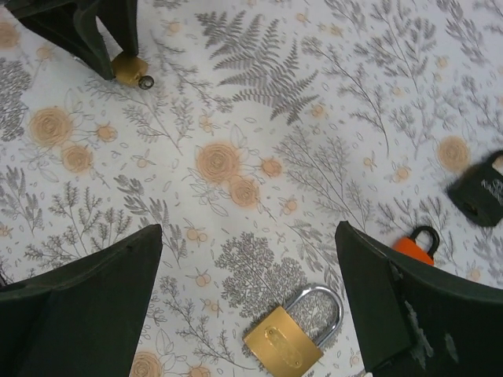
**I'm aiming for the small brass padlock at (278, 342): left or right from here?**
Should be right.

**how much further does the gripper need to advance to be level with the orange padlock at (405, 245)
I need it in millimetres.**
81 millimetres ahead.

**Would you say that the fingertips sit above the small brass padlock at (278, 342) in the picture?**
Yes.

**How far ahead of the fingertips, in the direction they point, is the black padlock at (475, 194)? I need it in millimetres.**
Approx. 124 millimetres.

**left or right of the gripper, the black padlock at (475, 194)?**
Right, I think.

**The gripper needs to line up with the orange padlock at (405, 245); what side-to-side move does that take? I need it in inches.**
Probably 6.3 inches to the right.

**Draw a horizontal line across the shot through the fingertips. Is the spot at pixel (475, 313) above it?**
No.

